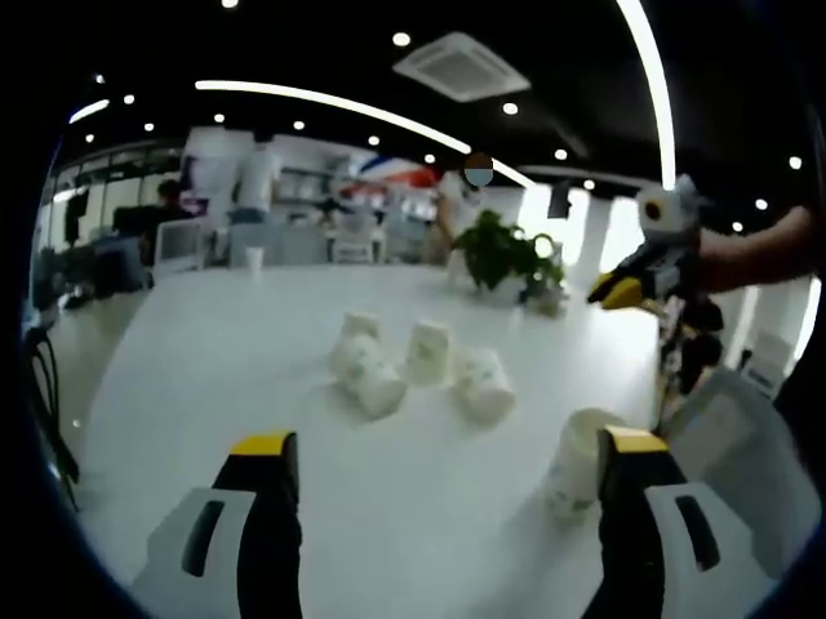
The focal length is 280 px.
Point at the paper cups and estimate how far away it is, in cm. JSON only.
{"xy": [413, 368], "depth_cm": 38.9}
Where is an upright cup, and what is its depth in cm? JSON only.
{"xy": [574, 464], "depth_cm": 16.4}
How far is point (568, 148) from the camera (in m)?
3.51
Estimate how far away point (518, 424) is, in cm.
32.7
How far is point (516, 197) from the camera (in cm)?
530.4
